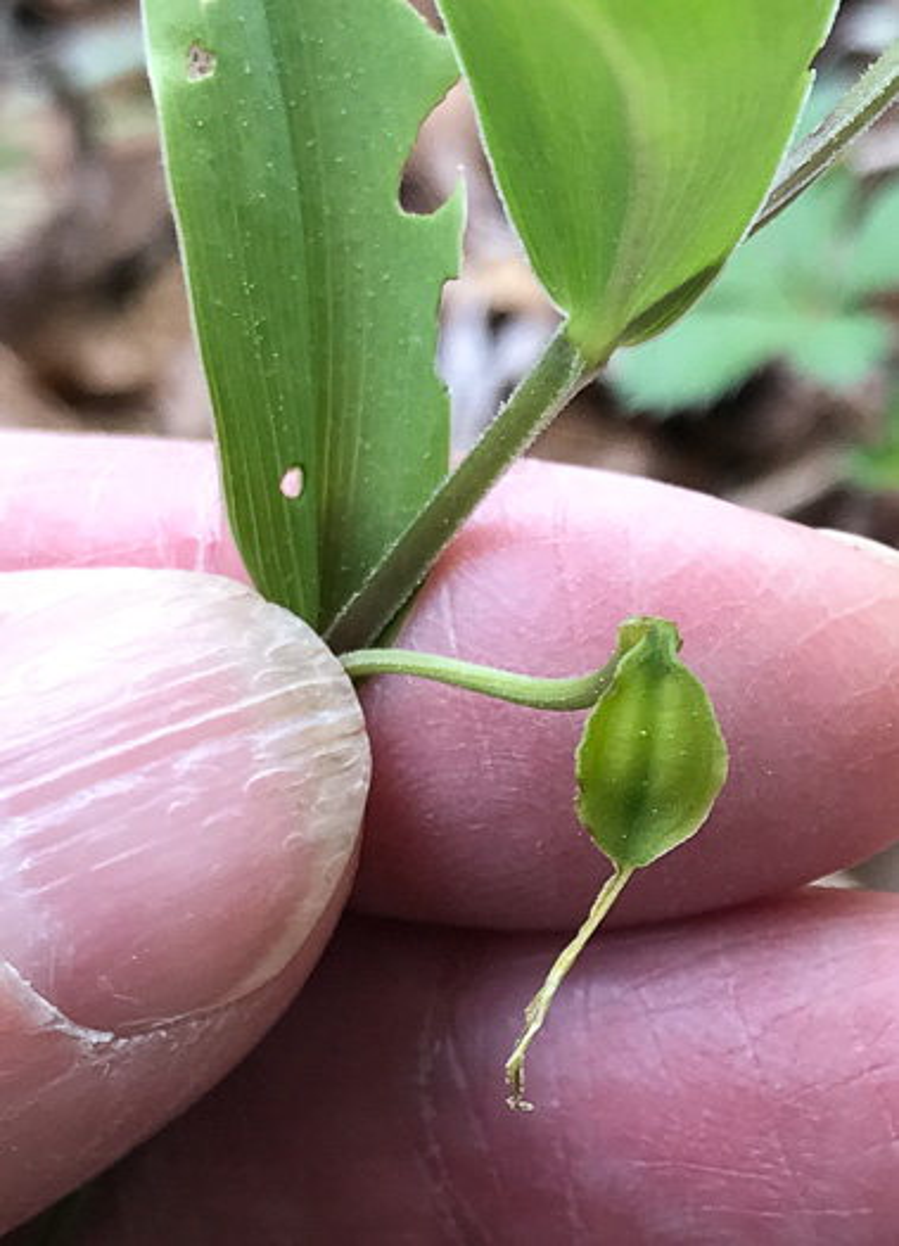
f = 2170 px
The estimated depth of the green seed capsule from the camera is 0.071 meters.
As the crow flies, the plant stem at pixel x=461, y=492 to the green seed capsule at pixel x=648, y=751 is 0.018 meters.
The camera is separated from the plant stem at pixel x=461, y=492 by 0.086 meters.
